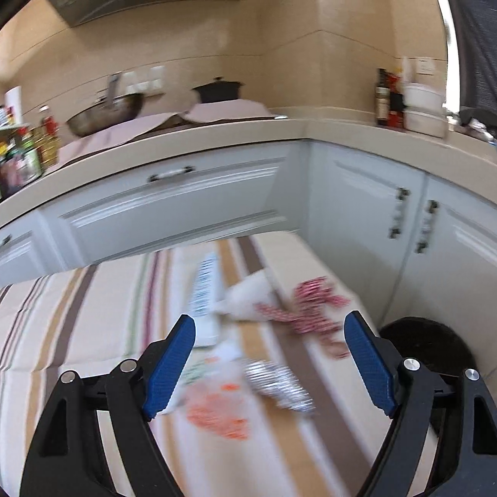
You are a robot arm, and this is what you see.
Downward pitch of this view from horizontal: 32 deg
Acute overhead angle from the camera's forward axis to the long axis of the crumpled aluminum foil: 46 deg
